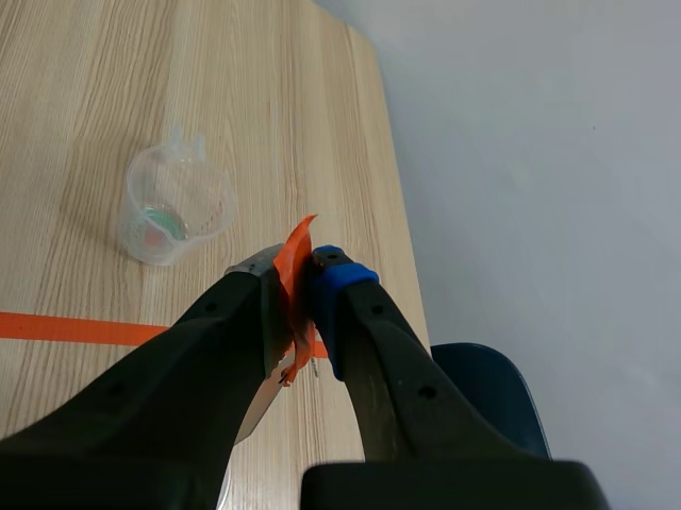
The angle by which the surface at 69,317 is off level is 0 degrees.
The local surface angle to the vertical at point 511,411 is 59 degrees.
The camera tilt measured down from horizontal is 44 degrees.
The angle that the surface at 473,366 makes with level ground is 54 degrees.
